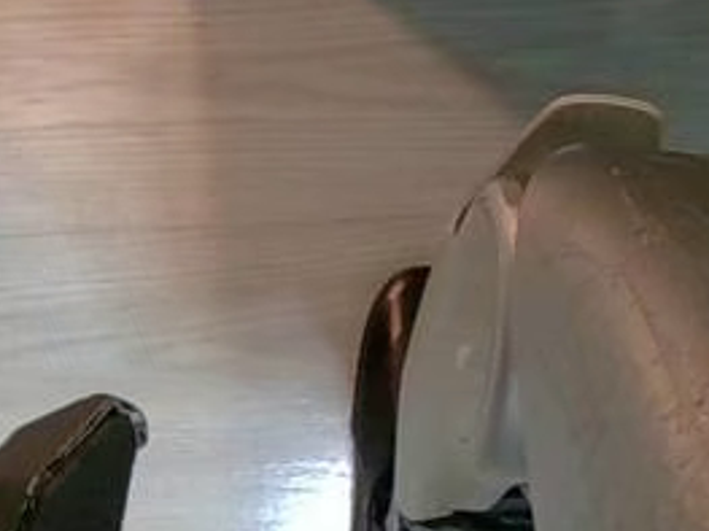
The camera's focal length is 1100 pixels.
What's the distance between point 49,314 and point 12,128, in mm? 94 mm
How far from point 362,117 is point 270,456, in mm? 184 mm
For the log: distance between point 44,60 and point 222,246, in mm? 126 mm
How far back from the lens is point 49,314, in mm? 561 mm
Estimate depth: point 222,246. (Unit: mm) 571 mm
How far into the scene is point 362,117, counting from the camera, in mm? 574 mm
